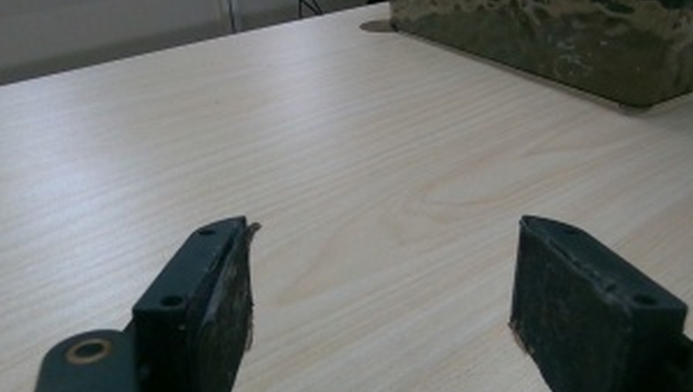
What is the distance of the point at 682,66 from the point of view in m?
0.325

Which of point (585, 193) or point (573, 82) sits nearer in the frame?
point (585, 193)

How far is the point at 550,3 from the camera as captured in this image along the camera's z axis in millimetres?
354

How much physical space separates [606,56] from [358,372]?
28.3cm

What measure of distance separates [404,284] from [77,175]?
0.630 ft

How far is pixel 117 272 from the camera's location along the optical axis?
201 millimetres

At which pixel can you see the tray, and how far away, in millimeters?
(573, 17), 343 millimeters

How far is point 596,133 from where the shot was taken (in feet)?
0.984

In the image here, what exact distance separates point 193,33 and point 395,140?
1.268m

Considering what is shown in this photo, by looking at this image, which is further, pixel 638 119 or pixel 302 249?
pixel 638 119

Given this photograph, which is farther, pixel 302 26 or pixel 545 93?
pixel 302 26

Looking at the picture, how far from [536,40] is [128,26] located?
1.195 meters

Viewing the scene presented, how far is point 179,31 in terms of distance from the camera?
1.377 m

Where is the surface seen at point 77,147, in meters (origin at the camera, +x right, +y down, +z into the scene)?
(-0.162, -0.029, 0.302)

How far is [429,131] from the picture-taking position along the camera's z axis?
0.308 meters

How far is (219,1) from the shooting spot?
1.417 meters

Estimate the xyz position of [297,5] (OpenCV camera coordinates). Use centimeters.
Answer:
(-15.4, -60.2, 161.9)

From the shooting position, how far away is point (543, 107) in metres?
0.333
